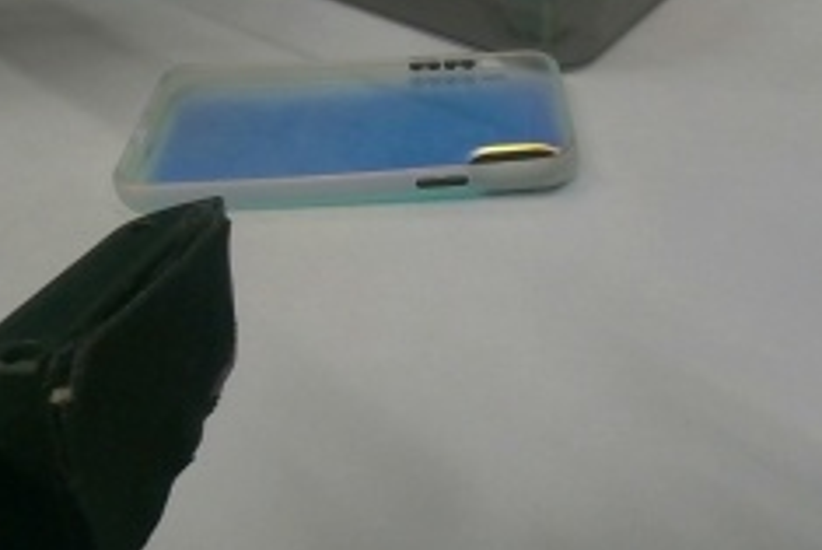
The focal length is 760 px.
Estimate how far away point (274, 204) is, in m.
0.24
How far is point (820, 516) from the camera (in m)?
0.16
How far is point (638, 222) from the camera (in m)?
0.23
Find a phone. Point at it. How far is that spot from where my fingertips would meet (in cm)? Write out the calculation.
Where the fingertips would meet: at (534, 242), depth ≈ 11.2 cm
Phone: at (379, 131), depth ≈ 26.7 cm
Forward = object depth − fingertip depth = 26.7 − 11.2 = 15.5 cm
Right of the fingertips ≈ -4.2 cm
Down from the fingertips ≈ -3.0 cm
Total distance = √(forward² + right² + down²) = √(15.5² + (-4.2)² + (-3.0)²) = 16.3 cm
